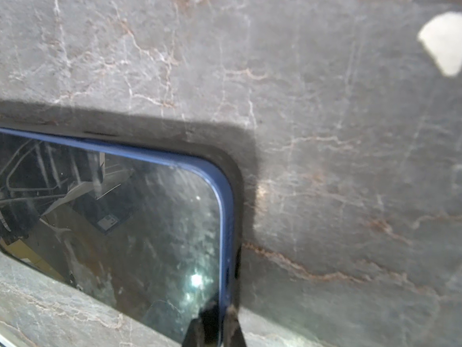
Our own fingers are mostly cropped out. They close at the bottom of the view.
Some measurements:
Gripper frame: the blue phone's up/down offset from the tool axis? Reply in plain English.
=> A correction of 33 millimetres up.
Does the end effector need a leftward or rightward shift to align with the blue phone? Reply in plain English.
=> left
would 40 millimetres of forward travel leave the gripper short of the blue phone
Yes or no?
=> no
